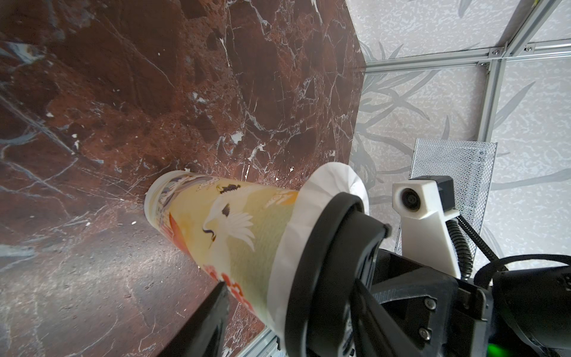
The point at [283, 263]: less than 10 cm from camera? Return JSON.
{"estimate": true}
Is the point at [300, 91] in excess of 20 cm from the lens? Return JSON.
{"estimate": true}
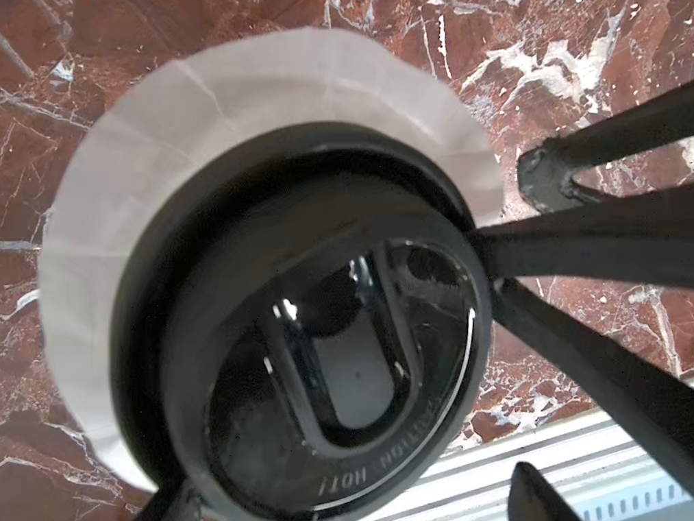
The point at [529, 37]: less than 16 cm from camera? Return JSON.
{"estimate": false}
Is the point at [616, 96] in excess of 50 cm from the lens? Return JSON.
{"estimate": false}
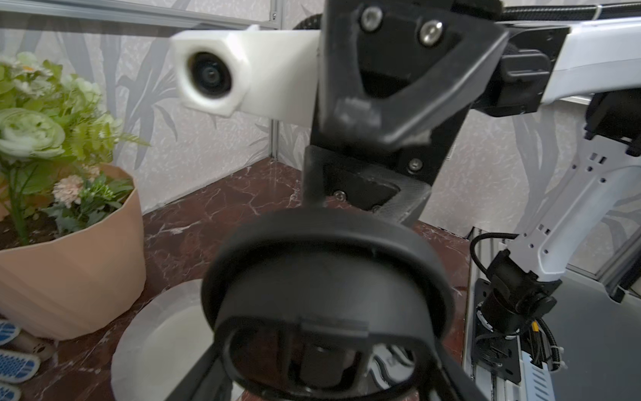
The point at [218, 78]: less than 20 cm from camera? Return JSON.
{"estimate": true}
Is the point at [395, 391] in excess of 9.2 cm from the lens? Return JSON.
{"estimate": false}
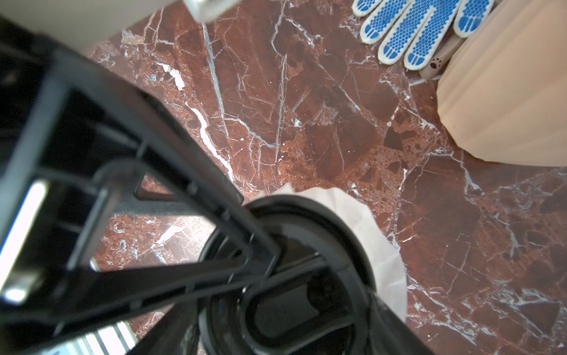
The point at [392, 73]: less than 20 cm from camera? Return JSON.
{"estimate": false}
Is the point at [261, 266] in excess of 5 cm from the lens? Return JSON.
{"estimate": true}
